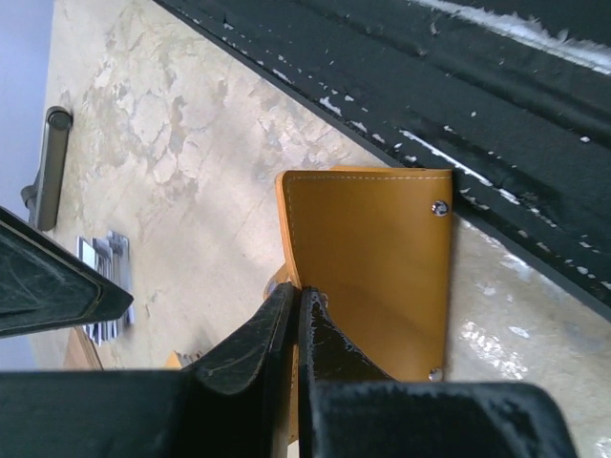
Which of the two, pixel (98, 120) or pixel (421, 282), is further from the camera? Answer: pixel (98, 120)
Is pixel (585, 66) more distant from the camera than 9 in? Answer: no
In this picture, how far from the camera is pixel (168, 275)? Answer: 14.4 in
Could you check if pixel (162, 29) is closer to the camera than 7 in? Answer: no
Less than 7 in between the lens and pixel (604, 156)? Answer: yes
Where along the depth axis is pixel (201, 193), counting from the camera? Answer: 12.6 in
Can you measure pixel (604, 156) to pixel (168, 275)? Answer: 12.9 in
